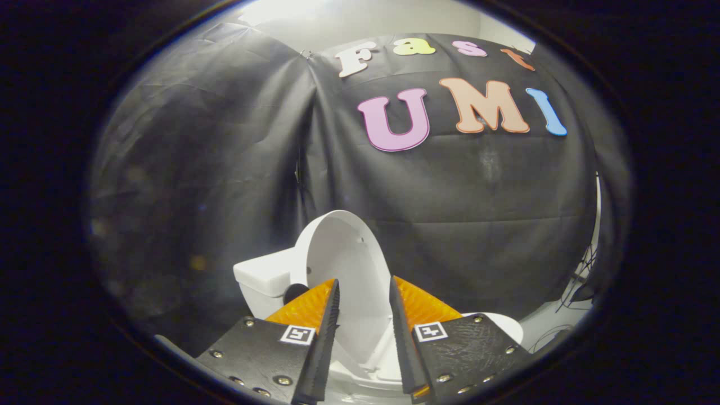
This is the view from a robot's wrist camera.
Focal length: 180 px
(1) If you measured from the camera, would the surface at (x=281, y=166) or the surface at (x=334, y=201) be closer?
Solution: the surface at (x=281, y=166)
(2) If you measured from the camera, would the surface at (x=458, y=262) or the surface at (x=221, y=127) be closer?
Solution: the surface at (x=221, y=127)
(3) Determine whether the surface at (x=456, y=201) is positioned at a distance of less than 0.9 m from the camera.
Solution: yes
(4) How far back from the lens is the surface at (x=399, y=173)?
Solution: 0.735 m
(5) Estimate the distance from the camera to the surface at (x=473, y=125).
Solution: 0.569 m
(6) Kindly provide the distance between the surface at (x=221, y=127) and the surface at (x=281, y=166).
Solution: 0.299 m
